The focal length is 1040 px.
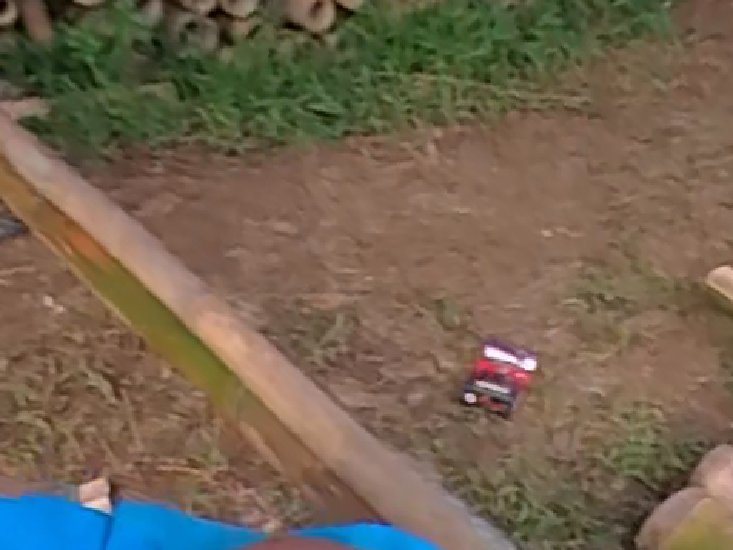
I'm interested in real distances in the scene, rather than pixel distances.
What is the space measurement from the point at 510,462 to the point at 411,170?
64.9 cm

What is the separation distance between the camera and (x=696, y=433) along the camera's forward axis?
1.07 m

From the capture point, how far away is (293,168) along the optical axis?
161.0cm

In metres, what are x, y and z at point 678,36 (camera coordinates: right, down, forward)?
(0.643, -0.487, 2.132)

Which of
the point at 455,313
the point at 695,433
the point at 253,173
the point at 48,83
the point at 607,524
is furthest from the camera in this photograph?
the point at 48,83

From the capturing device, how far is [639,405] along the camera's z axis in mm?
1096

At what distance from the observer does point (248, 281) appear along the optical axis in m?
1.39

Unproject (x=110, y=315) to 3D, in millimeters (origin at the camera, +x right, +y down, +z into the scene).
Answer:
(-302, 52, 1297)

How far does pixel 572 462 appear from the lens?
1036 millimetres

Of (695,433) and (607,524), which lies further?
(695,433)

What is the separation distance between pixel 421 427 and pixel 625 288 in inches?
14.64

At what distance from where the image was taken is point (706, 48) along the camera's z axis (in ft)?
6.83

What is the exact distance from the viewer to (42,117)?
182.1 centimetres

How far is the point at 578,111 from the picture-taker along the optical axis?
1.82 m

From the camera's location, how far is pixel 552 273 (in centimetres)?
138.4

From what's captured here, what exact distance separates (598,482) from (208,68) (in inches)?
46.79

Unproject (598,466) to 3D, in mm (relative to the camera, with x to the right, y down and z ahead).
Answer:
(237, 195, 1029)

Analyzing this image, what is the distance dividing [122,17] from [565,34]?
0.82 metres

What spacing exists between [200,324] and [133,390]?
1.024 ft

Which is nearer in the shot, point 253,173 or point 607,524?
point 607,524

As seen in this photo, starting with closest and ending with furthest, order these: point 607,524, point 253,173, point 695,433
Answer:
1. point 607,524
2. point 695,433
3. point 253,173

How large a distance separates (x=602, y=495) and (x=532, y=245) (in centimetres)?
50.6

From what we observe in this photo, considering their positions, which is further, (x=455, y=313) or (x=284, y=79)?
(x=284, y=79)
